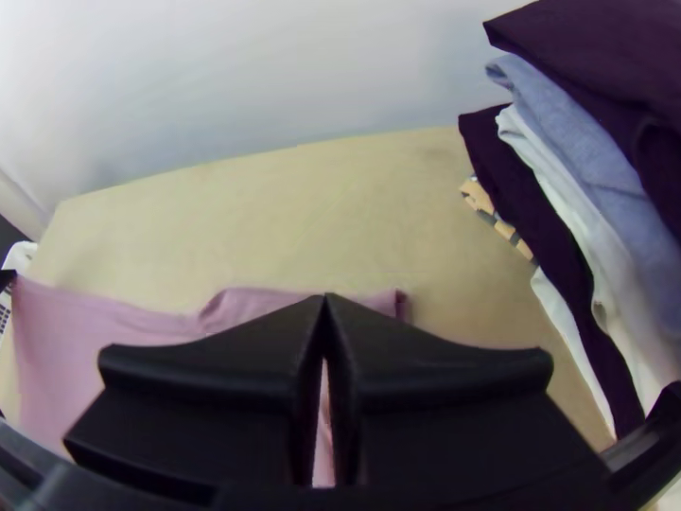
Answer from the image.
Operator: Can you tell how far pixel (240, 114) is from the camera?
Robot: Approx. 43.0 centimeters
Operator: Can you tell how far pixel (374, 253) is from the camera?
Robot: Approx. 25.9 centimeters
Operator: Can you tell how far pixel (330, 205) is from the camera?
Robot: Approx. 30.0 centimeters
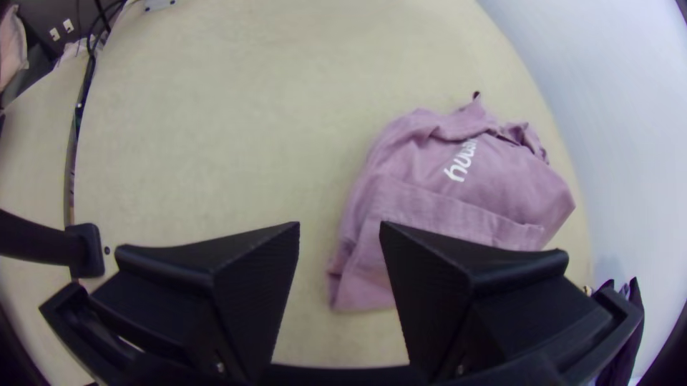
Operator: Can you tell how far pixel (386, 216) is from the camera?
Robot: Approx. 14.6 centimeters
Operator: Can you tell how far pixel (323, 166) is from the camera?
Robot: Approx. 20.0 centimeters
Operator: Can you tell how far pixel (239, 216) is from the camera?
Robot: Approx. 16.8 centimeters
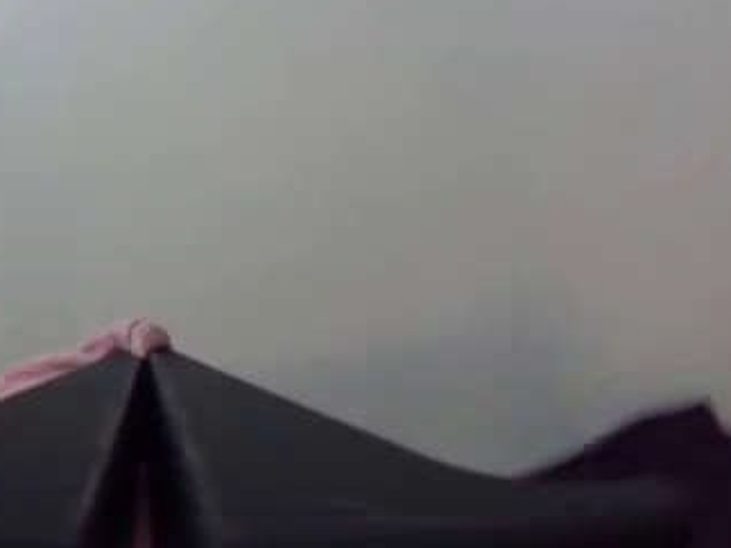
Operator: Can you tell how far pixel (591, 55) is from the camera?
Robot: Approx. 60.1 centimeters
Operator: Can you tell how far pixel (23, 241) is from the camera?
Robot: Approx. 71.6 centimeters
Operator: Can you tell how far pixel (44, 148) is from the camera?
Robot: Approx. 67.2 centimeters
